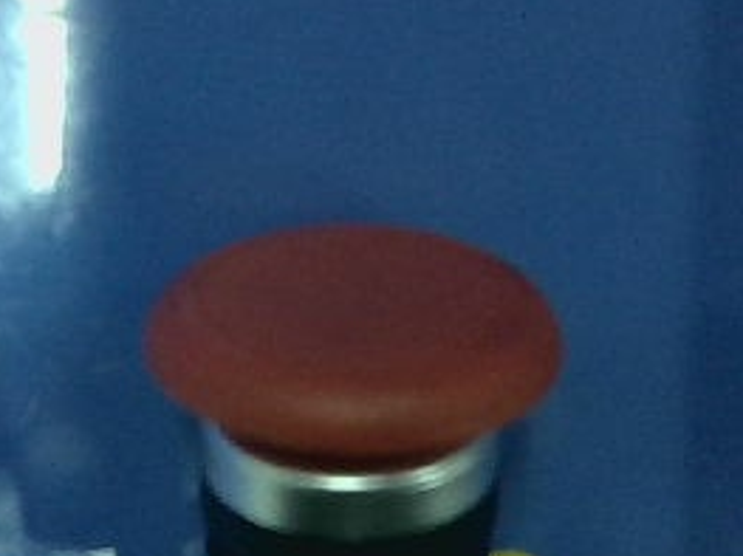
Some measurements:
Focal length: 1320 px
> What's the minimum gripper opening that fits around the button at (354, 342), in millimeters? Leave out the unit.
43
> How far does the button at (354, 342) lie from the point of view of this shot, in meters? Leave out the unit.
0.133
